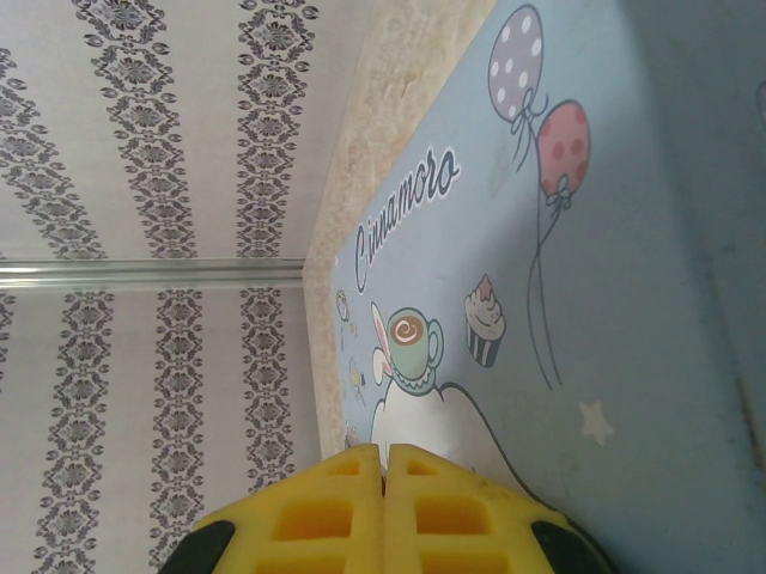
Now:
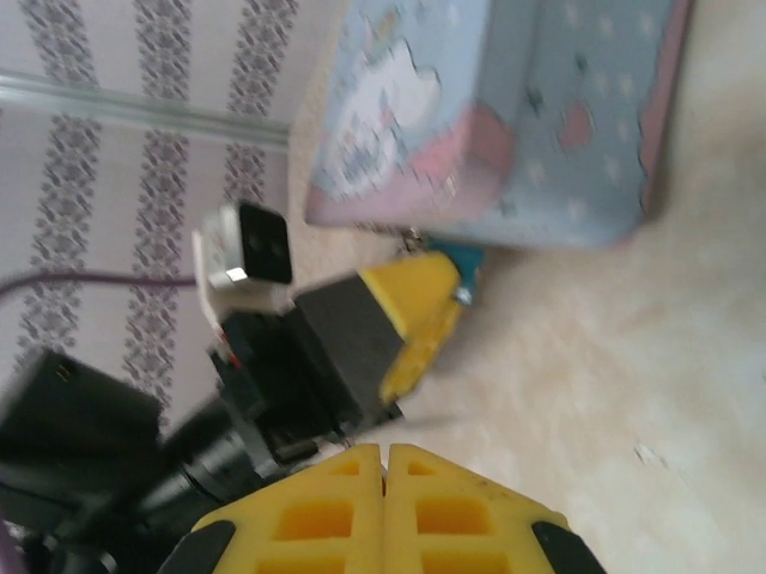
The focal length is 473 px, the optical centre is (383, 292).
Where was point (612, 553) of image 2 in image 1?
out of view
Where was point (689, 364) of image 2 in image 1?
out of view
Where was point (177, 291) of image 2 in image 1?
[203, 462]
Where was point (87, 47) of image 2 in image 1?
[92, 229]
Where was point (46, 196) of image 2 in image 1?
[61, 382]
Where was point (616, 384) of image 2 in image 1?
out of view
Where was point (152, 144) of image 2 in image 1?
[166, 305]
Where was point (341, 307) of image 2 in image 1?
moved
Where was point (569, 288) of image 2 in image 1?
out of view
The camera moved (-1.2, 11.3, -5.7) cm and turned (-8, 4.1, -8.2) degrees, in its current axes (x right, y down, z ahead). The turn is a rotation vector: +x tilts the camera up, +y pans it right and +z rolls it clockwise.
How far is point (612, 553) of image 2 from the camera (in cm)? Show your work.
Match in image 1: out of view, so can't triangulate
Depth by eye ≈ 17.2 cm
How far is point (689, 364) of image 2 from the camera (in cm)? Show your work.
Match in image 1: out of view, so can't triangulate
Depth by eye ≈ 14.9 cm
